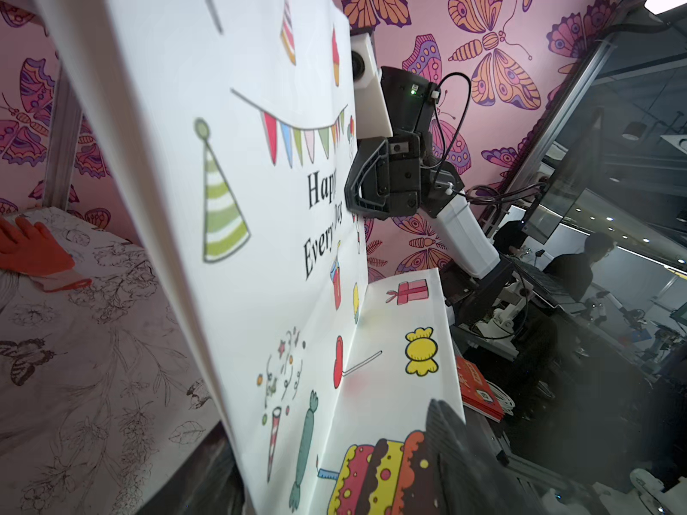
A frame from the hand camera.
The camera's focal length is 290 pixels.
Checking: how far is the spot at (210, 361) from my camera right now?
6.1 centimetres
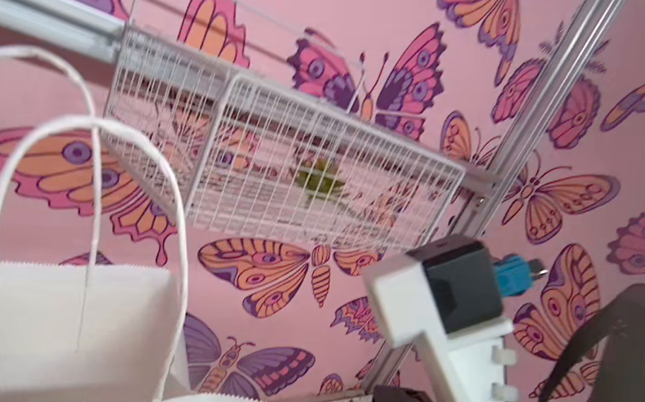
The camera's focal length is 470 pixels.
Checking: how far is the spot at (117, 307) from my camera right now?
27.7 centimetres
